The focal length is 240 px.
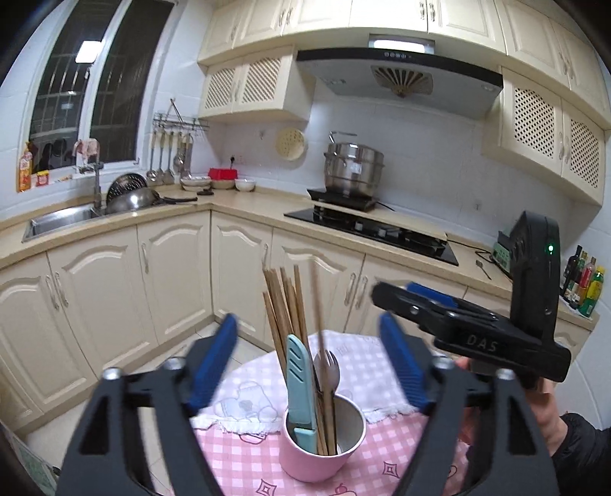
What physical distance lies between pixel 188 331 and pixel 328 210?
105.1 cm

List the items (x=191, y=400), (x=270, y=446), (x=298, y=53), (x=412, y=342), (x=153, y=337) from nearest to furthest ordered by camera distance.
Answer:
1. (x=191, y=400)
2. (x=412, y=342)
3. (x=270, y=446)
4. (x=298, y=53)
5. (x=153, y=337)

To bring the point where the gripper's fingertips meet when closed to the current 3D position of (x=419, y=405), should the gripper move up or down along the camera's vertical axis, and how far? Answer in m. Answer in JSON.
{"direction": "down", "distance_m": 0.023}

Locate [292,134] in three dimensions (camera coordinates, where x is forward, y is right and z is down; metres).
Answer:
(1.400, -0.102, -0.795)

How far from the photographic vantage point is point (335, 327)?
0.990 m

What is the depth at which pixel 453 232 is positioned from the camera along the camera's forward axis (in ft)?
3.834

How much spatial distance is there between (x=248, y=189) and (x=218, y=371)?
1.658 metres

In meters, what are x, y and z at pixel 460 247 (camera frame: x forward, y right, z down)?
(1.054, 0.807, -0.041)

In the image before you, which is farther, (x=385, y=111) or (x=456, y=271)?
(x=385, y=111)

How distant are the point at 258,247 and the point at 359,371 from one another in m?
0.797

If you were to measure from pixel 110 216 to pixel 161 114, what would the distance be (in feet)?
2.891

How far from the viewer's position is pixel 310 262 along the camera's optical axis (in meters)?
0.961

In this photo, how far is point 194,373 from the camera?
0.262 feet

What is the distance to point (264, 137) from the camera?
5.004 ft

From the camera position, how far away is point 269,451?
0.218 m

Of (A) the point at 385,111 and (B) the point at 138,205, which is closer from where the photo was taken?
(B) the point at 138,205

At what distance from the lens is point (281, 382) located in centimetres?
33.6

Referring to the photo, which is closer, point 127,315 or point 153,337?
point 127,315

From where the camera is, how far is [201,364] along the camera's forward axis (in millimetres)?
85

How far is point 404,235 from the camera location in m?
1.015

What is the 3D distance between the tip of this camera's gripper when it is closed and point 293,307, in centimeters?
8.2

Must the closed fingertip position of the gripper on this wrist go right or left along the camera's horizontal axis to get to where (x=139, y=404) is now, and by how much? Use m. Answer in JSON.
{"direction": "left", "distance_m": 0.069}

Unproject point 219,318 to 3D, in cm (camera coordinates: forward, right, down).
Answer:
(138.6, -56.4, 40.0)

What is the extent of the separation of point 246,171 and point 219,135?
15.90 inches

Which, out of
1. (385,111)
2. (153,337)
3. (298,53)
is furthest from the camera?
(385,111)

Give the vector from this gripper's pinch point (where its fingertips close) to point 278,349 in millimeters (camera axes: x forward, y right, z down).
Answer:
(74, -27, 52)

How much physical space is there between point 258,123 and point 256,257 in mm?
1074
